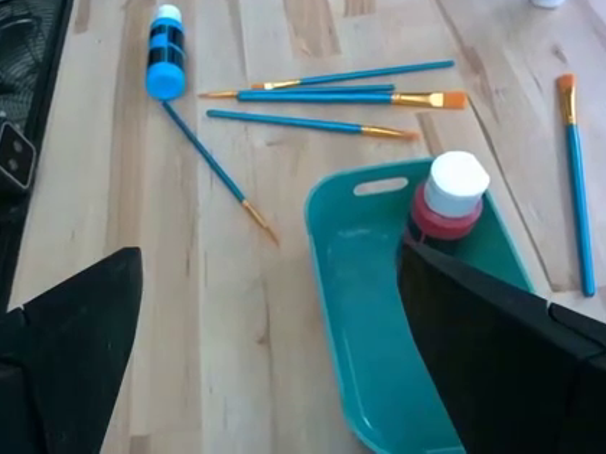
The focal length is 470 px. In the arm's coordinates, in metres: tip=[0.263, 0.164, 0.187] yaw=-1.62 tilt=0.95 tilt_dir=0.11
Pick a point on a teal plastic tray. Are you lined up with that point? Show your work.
Teal plastic tray: at (357, 222)
Going straight down, the gripper lands at: (329, 404)
Error right in the picture: about 0.030 m
Error up in the picture: about 0.112 m
Picture right, in the arm's axes = (cos(yaw), sin(yaw)) = (cos(-1.62), sin(-1.62)) = (-0.049, -0.999)
Picture up, in the arm's axes = (-sin(yaw), cos(yaw)) = (0.999, -0.049)
Move = error right * picture right + error up * picture up = 0.030 * (-0.049, -0.999) + 0.112 * (0.999, -0.049) = (0.110, -0.035) m
New position = tip + move = (0.263, 0.164) + (0.110, -0.035) = (0.373, 0.129) m
Length of the move = sqrt(0.110^2 + (-0.035)^2) = 0.115 m
Lined up (within 0.02 m)? 0.115 >= 0.02, so no
